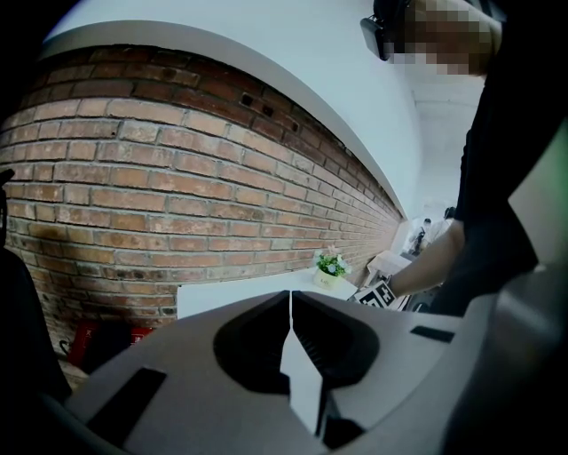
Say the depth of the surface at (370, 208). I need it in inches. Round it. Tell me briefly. Measured from the camera, the surface at (370, 208) is 41 inches away.
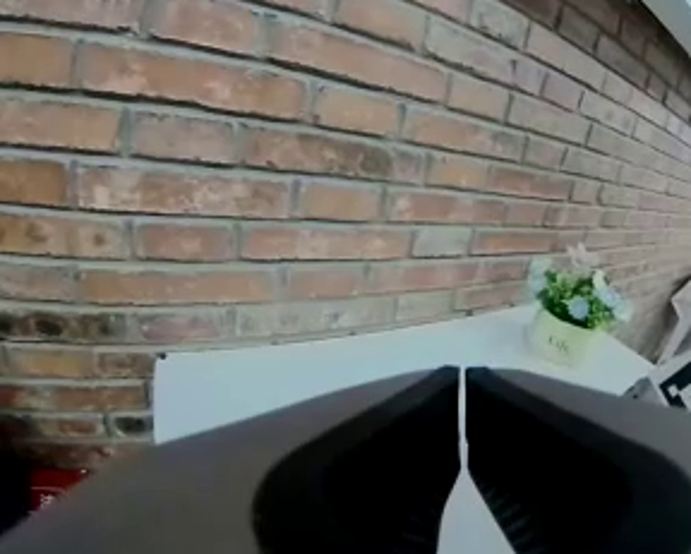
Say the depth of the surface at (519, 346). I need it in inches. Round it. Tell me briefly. Measured from the camera, the surface at (519, 346) is 24 inches away.
